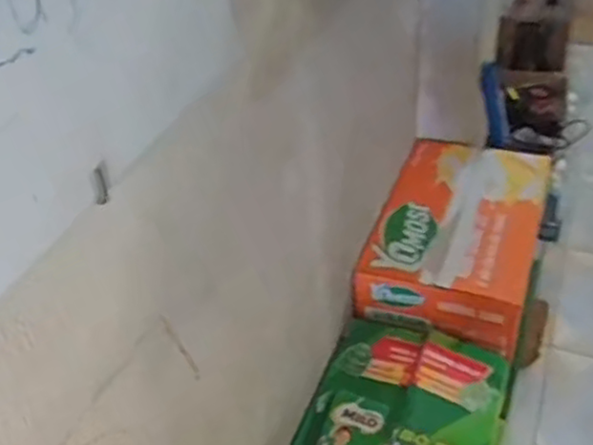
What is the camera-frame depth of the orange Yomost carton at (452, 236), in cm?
118.5
